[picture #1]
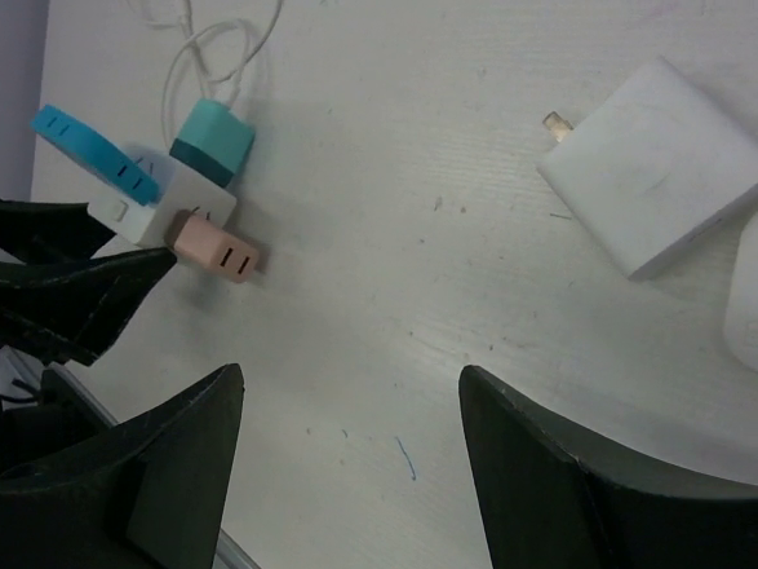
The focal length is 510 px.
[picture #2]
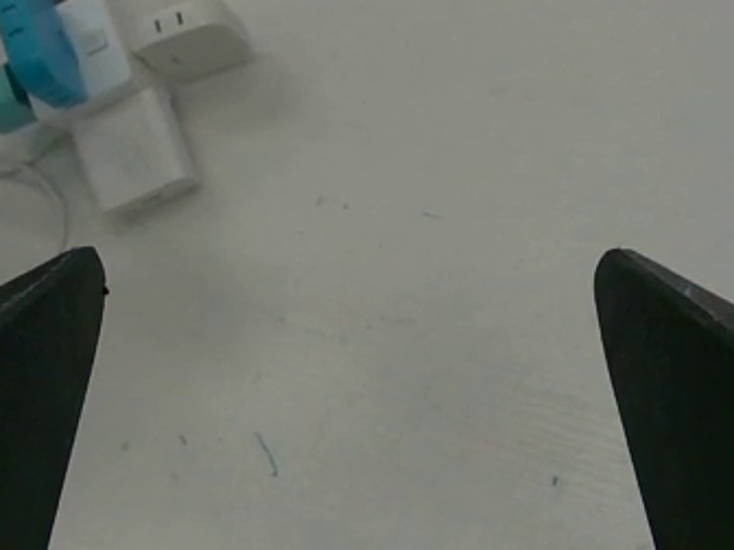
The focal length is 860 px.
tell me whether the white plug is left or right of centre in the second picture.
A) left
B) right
A)
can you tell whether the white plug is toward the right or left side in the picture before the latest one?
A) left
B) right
B)
